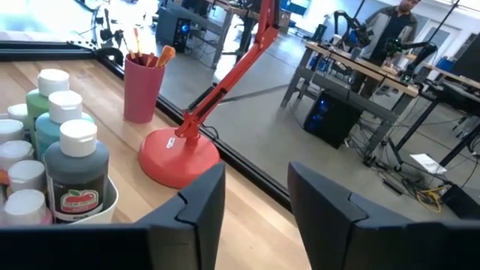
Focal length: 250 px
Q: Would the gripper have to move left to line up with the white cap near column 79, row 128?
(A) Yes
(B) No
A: (A) Yes
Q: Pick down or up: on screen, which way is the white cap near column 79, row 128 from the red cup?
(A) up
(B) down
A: (B) down
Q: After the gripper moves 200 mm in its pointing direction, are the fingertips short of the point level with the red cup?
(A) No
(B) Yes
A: (B) Yes
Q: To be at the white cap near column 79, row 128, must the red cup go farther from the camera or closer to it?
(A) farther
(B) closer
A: (B) closer
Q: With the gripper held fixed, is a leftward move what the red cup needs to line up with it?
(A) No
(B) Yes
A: (A) No
